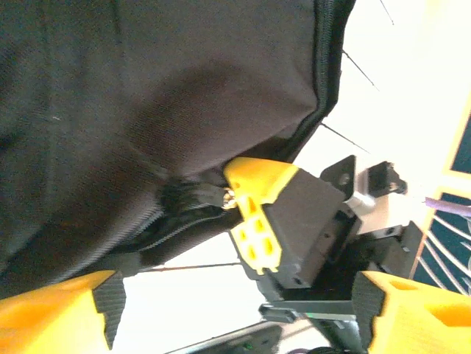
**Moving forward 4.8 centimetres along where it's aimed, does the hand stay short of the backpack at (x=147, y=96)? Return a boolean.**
true

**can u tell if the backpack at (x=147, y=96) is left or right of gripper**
left

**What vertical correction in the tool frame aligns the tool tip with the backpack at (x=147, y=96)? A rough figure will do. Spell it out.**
up four centimetres

